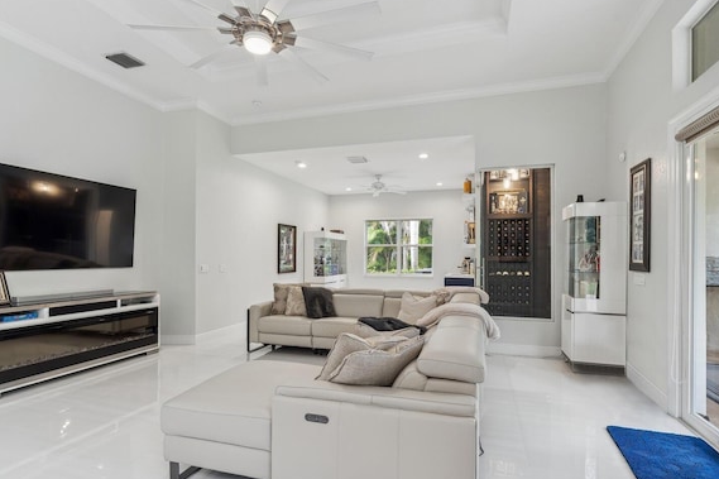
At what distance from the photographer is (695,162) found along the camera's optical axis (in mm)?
2938

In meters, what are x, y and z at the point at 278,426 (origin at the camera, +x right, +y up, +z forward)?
(-0.38, -0.88, 1.83)

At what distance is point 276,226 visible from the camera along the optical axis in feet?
25.7

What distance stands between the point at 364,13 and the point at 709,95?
2337mm

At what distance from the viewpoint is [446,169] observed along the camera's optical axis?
24.8ft

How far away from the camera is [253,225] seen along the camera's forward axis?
701 cm

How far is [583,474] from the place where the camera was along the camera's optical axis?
222 cm

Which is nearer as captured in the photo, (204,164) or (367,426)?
(367,426)

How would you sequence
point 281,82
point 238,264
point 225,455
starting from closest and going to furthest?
point 225,455 → point 281,82 → point 238,264

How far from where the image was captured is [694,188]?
2938 millimetres

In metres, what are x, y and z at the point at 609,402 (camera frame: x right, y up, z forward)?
(2.16, -1.41, 3.34)

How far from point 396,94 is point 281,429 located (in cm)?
452

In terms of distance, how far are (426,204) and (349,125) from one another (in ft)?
15.4

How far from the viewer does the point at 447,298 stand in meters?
4.54

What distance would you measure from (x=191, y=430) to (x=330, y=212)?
8823 millimetres

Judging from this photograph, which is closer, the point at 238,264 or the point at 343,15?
the point at 343,15

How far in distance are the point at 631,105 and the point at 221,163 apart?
5.26 metres

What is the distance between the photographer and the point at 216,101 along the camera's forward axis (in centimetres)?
556

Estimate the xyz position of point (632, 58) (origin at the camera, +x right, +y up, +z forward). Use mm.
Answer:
(2666, 1762, 3870)

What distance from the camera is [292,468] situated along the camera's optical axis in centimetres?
180

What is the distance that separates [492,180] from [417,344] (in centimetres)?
376

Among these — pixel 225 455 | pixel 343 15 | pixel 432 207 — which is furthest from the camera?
pixel 432 207

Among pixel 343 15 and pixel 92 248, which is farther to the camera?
pixel 92 248
